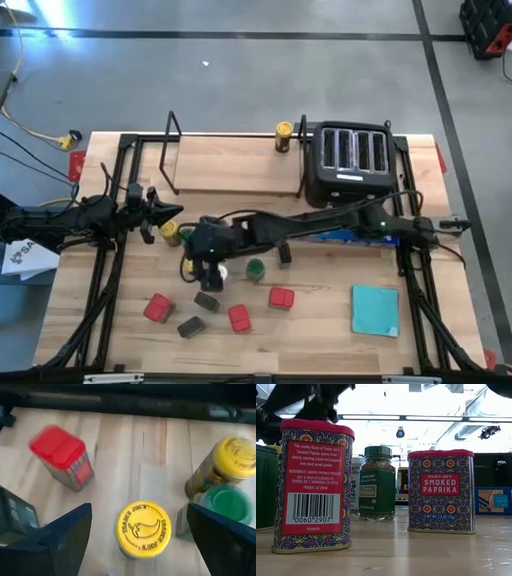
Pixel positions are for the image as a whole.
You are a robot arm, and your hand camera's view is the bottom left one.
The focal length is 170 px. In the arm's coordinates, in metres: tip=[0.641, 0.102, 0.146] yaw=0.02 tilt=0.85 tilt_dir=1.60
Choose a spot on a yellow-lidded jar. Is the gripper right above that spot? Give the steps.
Yellow-lidded jar: pixel (143, 528)
Spot straight below the gripper: (136, 524)
Offset right in the picture ≈ 0.006 m
Offset up in the picture ≈ -0.002 m
Picture right, in the arm's axes = (cos(yaw), sin(yaw)) = (cos(0.02), sin(0.02)) = (1.000, 0.020)
Picture up, in the arm's axes = (-sin(yaw), cos(yaw)) = (-0.020, 1.000)
Move = offset right × picture right + offset up × picture up = 0.006 × (1.000, 0.020) + (-0.002) × (-0.020, 1.000) = (0.006, -0.002) m
Goal = tip + move = (0.641, 0.102) + (0.006, -0.002) = (0.647, 0.100) m
Distance to move = √(0.006² + (-0.002)²) = 0.006 m
Lined up (within 0.02 m)? 0.006 < 0.02, so yes
